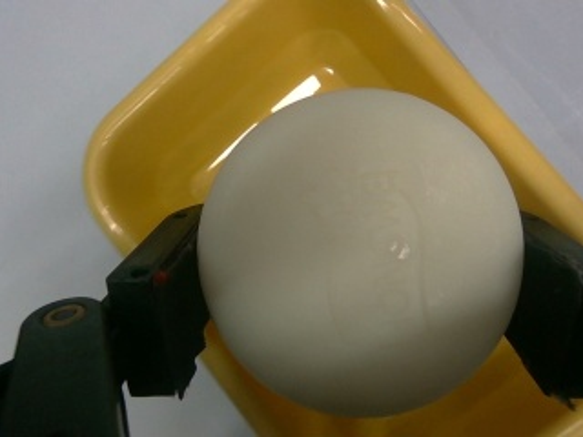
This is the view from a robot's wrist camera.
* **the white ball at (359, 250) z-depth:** 65 millimeters
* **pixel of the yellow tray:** (155, 119)
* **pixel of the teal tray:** not in this picture
